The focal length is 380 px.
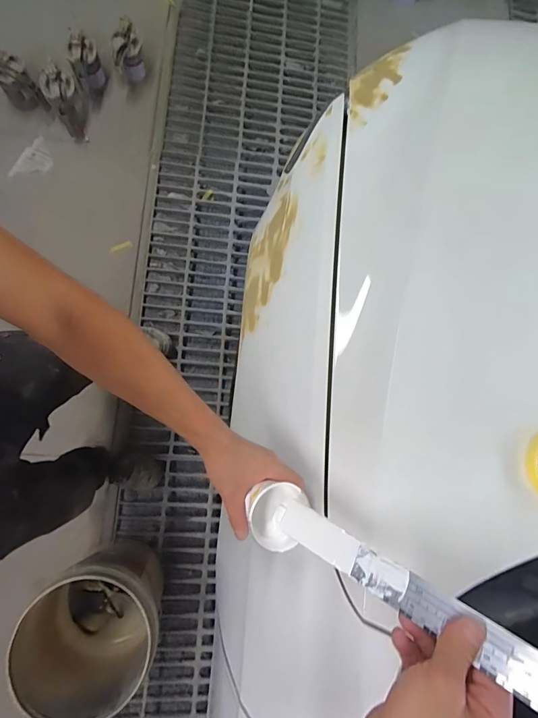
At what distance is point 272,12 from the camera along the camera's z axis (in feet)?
5.219

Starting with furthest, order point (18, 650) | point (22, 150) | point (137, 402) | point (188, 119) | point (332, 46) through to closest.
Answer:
point (332, 46), point (188, 119), point (22, 150), point (18, 650), point (137, 402)

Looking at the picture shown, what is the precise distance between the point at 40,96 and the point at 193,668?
1.968m

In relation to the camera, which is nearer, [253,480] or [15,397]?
[253,480]

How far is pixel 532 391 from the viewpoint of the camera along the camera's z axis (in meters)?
2.370

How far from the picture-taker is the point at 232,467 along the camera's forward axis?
1.378ft

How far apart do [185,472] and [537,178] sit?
1.657 m

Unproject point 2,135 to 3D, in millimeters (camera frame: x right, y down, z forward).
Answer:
(-938, -784, 1327)

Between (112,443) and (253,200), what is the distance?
3.349 ft

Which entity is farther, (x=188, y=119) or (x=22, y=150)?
(x=188, y=119)

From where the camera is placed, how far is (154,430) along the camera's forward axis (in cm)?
127.4

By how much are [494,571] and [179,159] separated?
1.548 meters

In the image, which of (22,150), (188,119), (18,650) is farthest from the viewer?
(188,119)

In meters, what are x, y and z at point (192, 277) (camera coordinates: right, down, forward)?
(-0.284, -0.301, 1.399)

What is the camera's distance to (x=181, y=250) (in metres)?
1.393

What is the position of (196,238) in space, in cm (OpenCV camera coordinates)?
(-27.1, -44.9, 140.9)

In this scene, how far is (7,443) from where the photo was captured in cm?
58.0

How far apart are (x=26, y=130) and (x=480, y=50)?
142.8 centimetres

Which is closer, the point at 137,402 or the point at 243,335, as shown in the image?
the point at 137,402

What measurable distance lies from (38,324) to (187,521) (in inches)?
42.21

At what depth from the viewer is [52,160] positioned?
4.374 feet

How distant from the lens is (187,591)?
122.6 cm

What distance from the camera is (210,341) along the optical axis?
1.370m
